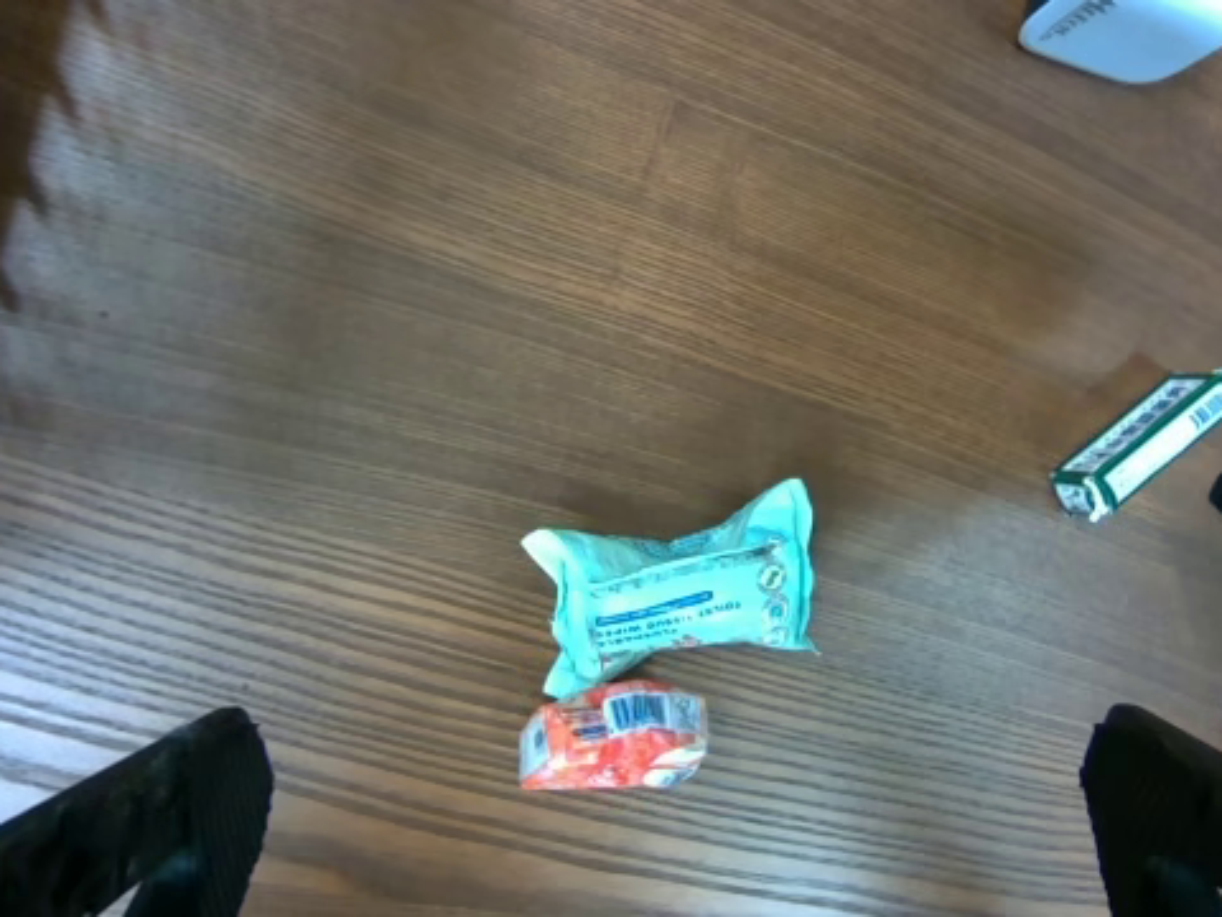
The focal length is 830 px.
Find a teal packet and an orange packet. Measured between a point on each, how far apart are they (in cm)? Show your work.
Teal packet: pixel (711, 587), depth ≈ 33.6 cm
Orange packet: pixel (609, 739), depth ≈ 32.8 cm
Offset across the image ≈ 7.2 cm
Depth offset = 33.6 − 32.8 = 0.8 cm
Distance = √(offset across the image² + depth offset²) = √(7.2² + 0.8²) = 7.2 cm
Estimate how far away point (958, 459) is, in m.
0.413
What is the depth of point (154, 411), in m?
0.313
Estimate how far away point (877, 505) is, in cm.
40.3
